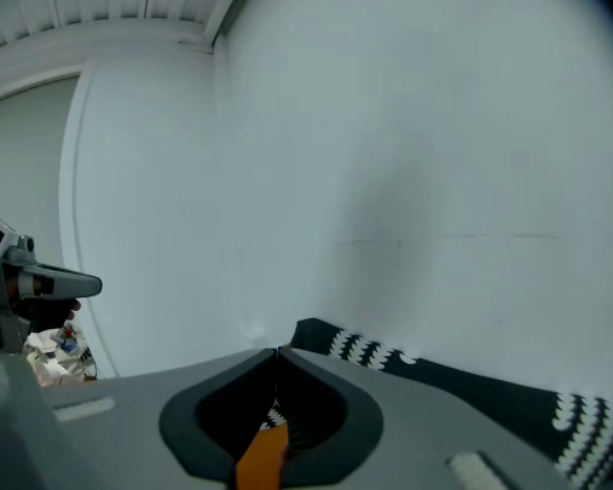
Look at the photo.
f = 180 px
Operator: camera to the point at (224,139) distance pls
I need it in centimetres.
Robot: That's 101.0 cm.
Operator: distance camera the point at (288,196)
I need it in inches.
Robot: 27.1 in from the camera.
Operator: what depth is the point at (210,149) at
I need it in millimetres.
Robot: Estimated at 1026 mm.
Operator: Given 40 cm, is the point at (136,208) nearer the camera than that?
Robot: no
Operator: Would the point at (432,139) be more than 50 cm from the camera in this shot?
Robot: no
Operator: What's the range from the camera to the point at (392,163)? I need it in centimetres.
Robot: Somewhere near 40.5 cm.
